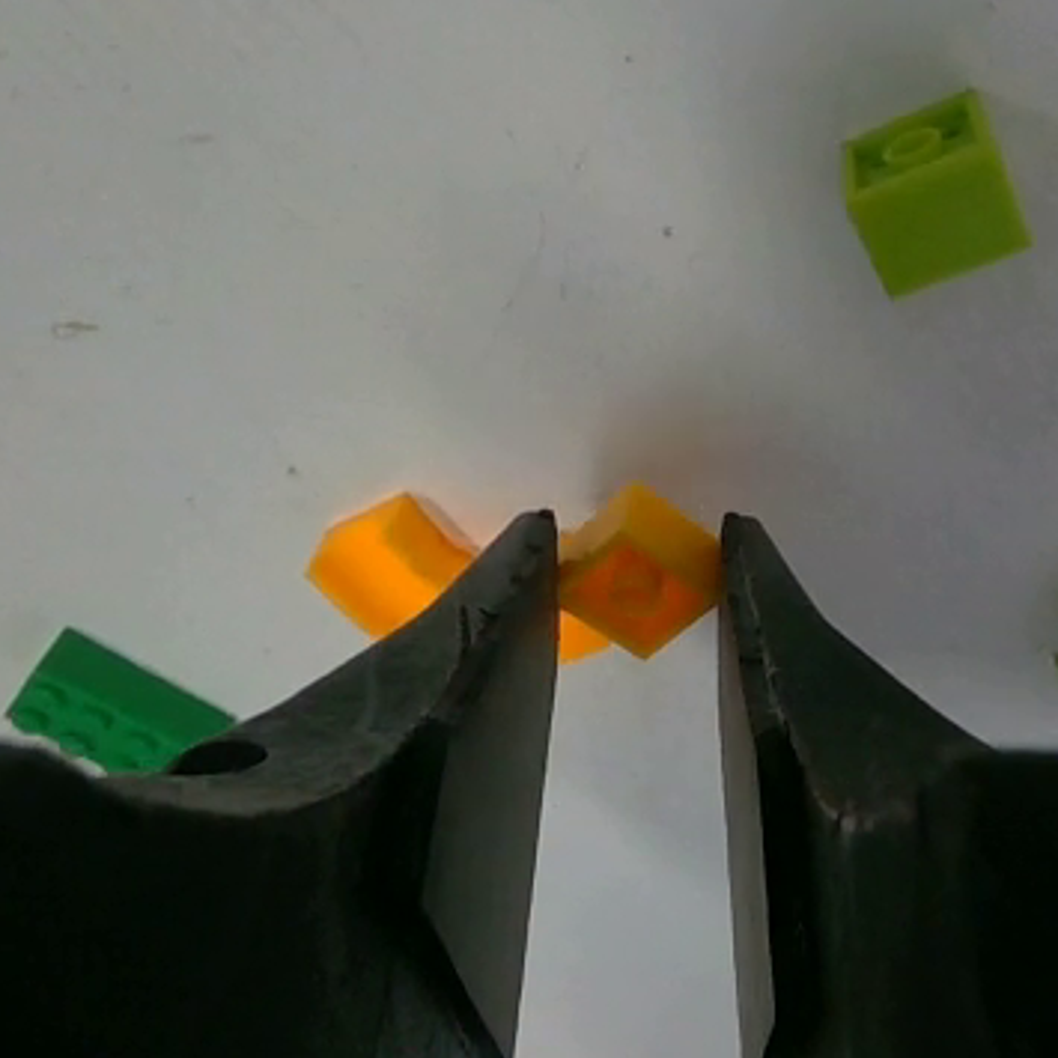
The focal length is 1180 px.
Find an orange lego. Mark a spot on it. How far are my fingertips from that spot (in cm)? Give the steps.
Where the fingertips would meet: at (637, 541), depth: about 14.9 cm
Orange lego: at (639, 564), depth: about 14.4 cm
Forward = object depth - fingertip depth = 14.4 - 14.9 = -0.5 cm
Right of the fingertips: about 0.0 cm
Down from the fingertips: about 0.2 cm
Straight-line distance = sqrt(forward^2 + right^2 + down^2) = sqrt((-0.5)^2 + 0.0^2 + 0.2^2) = 0.5 cm
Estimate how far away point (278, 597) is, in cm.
18.0
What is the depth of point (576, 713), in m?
0.19
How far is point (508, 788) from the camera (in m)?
0.11
